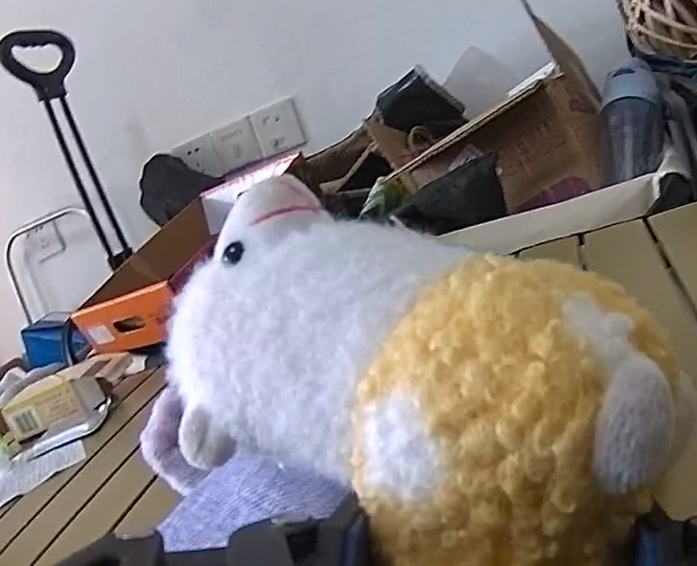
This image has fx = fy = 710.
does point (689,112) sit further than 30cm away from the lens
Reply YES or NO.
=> YES
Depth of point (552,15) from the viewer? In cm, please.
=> Approximately 106.4cm.
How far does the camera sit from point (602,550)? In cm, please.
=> Roughly 9.4cm.
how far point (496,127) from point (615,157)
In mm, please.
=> Roughly 139mm.
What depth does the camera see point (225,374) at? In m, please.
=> About 0.131m.
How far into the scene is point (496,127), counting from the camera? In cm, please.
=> Point (496,127) sits about 77.4cm away.
